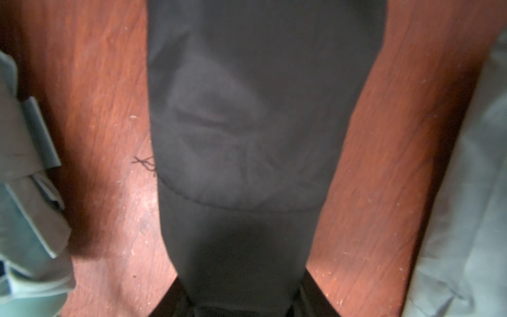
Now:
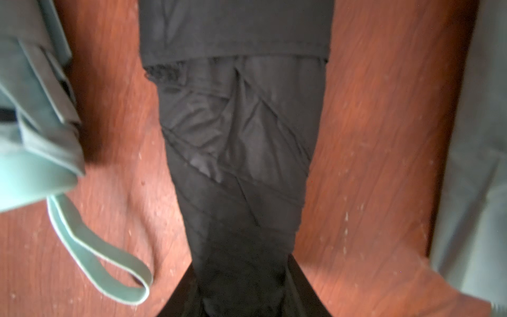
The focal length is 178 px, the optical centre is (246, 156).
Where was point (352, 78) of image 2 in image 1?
[342, 197]
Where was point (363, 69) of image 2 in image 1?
[351, 190]
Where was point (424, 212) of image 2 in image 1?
[396, 305]
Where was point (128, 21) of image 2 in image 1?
[124, 130]
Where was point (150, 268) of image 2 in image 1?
out of view
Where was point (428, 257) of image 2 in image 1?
out of view
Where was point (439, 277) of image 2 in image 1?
out of view
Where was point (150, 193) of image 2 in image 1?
[142, 285]
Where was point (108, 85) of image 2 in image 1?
[100, 187]
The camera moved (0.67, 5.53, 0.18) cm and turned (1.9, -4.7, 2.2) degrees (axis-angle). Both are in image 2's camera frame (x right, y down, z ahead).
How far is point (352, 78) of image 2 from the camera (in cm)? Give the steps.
Match in image 1: (342, 197)
Lens distortion: small, but non-square pixels can throw off triangulation
Estimated depth ≈ 8.5 cm
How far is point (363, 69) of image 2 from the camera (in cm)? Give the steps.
Match in image 1: (351, 190)
Lens distortion: small, but non-square pixels can throw off triangulation
Estimated depth ≈ 8.4 cm
